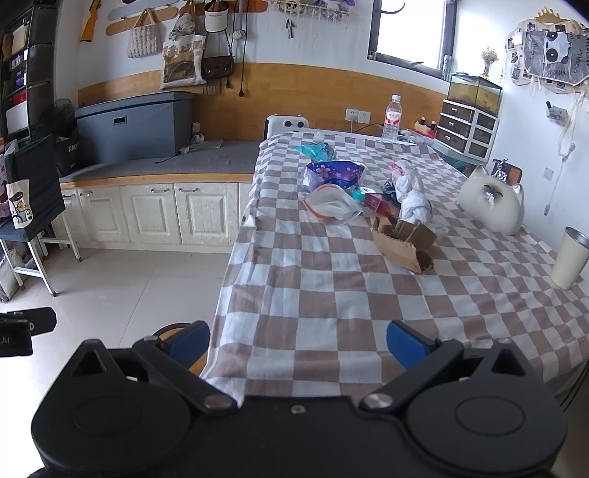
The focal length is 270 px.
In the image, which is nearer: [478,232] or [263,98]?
[478,232]

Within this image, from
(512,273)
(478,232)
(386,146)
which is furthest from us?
(386,146)

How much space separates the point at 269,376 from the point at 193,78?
68.06 inches

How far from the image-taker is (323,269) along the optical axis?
1.081 ft

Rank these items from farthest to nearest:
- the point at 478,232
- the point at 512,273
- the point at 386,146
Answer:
the point at 386,146 > the point at 478,232 > the point at 512,273

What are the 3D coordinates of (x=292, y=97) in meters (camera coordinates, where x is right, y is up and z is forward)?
(-0.053, 1.007, 1.534)

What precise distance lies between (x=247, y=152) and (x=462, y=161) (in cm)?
121.3

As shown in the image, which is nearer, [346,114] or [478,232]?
[478,232]

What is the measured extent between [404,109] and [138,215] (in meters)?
1.809

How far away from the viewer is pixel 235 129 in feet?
5.344

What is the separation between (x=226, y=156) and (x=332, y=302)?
1.301 metres

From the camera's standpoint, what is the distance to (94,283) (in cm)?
122.0

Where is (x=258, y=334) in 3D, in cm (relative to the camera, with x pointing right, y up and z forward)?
(-3.9, -7.2, 24.4)

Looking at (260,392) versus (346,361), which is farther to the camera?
(346,361)

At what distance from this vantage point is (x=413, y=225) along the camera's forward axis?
36.7 centimetres

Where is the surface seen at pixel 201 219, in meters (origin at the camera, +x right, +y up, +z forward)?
(-0.531, 0.196, 1.390)

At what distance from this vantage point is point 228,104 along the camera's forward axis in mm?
1522

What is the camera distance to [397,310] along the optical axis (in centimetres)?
28.4

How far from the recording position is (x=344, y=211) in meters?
0.429

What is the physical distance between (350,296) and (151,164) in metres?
1.420

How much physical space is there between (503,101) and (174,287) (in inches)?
81.46

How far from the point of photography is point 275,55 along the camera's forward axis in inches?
53.74

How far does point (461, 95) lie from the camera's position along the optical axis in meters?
1.182
